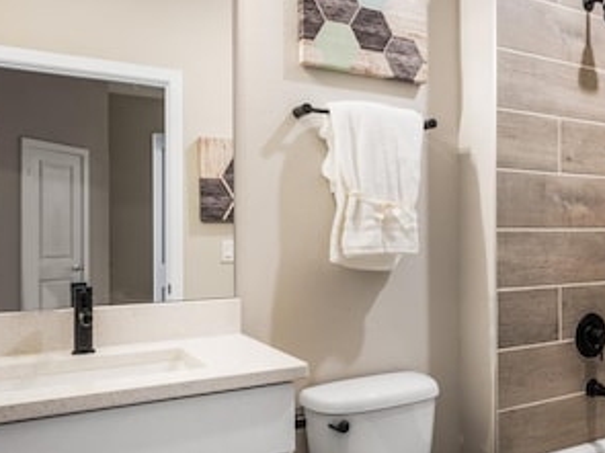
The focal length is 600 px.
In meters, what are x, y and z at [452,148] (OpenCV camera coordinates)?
(0.54, -0.28, 2.09)

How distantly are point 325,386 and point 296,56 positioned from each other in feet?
3.26

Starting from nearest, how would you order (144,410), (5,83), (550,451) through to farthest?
(144,410) → (5,83) → (550,451)

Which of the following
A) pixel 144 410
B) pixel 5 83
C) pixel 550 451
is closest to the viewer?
pixel 144 410

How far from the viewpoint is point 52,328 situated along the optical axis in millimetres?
1647

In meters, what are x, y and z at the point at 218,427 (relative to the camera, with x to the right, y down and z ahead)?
(-0.16, 0.41, 1.28)

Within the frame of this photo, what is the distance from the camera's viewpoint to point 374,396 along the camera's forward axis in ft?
5.58

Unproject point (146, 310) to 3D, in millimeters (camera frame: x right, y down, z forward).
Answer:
(-394, 225, 1730)

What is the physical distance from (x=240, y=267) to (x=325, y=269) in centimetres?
26

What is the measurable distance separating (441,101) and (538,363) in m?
0.98

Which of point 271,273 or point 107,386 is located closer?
point 107,386

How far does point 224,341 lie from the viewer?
1696mm

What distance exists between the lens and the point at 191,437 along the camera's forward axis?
126cm

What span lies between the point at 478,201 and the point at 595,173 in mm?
487

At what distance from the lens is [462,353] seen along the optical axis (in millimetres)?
2063

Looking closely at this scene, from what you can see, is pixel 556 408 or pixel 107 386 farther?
pixel 556 408

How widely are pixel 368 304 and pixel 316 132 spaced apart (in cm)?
57

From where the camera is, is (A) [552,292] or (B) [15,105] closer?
(B) [15,105]

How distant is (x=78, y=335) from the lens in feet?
5.26

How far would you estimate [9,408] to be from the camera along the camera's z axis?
3.74 feet

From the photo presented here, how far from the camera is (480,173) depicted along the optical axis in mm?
1973

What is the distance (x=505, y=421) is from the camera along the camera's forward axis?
189 centimetres

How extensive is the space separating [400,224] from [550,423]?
2.96 ft
